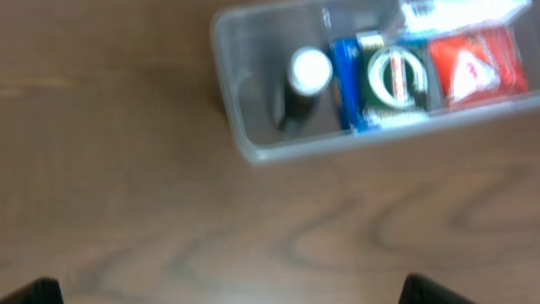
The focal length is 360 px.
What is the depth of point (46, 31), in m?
0.406
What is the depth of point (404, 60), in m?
0.340
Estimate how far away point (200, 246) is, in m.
0.369
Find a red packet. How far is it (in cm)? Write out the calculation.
Pixel: (475, 58)
Endpoints: (440, 78), (519, 56)
Size in pixels = √((519 − 440)² + (78 − 56)²) = 82 px
Actual size ≈ 7.1 cm
Depth = focal length × actual size ÷ size in pixels = 360 × 7.1 ÷ 82 = 31.2 cm
